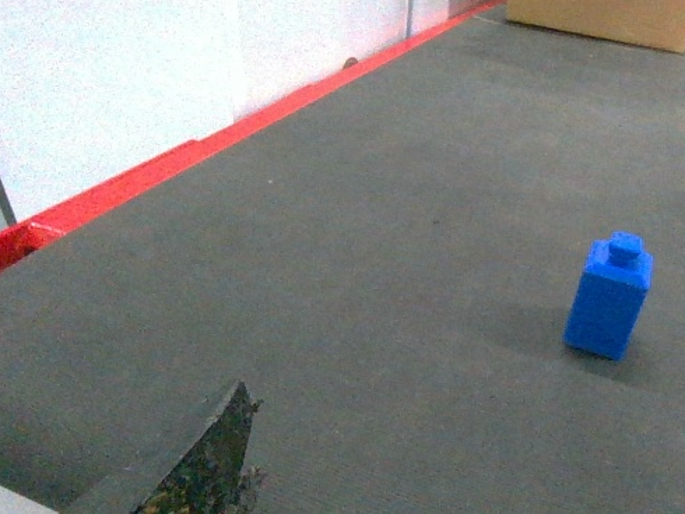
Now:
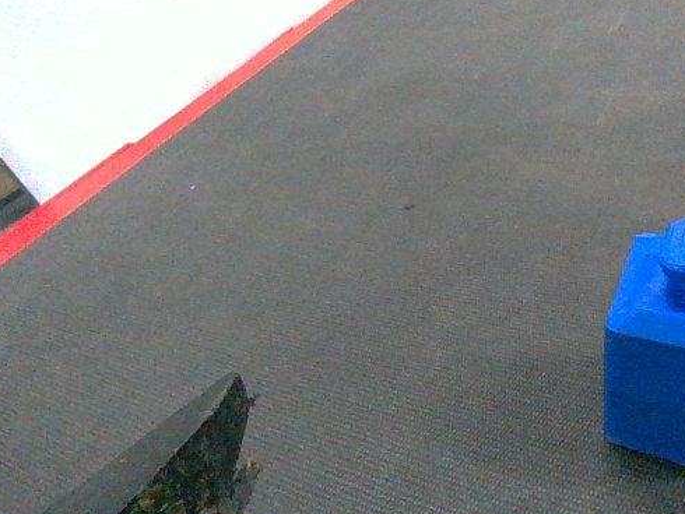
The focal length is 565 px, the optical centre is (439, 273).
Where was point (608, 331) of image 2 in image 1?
[585, 273]
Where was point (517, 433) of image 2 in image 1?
[518, 335]
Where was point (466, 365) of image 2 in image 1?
[485, 304]
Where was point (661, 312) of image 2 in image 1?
[608, 266]
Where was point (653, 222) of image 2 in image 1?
[581, 254]
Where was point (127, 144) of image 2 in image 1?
[192, 140]
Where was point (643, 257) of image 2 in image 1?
[598, 247]
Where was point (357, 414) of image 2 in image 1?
[427, 318]
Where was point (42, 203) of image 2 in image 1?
[126, 169]
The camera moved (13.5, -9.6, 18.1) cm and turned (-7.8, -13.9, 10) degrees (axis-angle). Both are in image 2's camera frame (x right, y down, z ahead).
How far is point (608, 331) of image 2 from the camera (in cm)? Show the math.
Same point in image 1: (585, 273)
Lens distortion: small
Corrected for the turn = (585, 273) rotated by (7.8, 13.9, -10) degrees = (737, 150)
Parallax in y = 150 - 331 = -181 px
Pixels from centre = 150 - 273 = -123 px
Depth = (focal length * move down - pixels from centre * move ahead) / parallax = (565 * (-9.6) - (-123) * 18.1) / (-181) = (-5424 - (-2226.3)) / (-181) = -3197.7 / (-181) = 17.7 cm
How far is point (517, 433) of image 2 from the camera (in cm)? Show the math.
Same point in image 1: (518, 335)
Lens distortion: small
Corrected for the turn = (518, 335) rotated by (7.8, 13.9, -10) degrees = (668, 231)
Parallax in y = 231 - 433 = -202 px
Pixels from centre = 231 - 273 = -42 px
Depth = (focal length * move down - pixels from centre * move ahead) / parallax = (565 * (-9.6) - (-42) * 18.1) / (-202) = (-5424 - (-760.2)) / (-202) = -4663.8 / (-202) = 23.1 cm
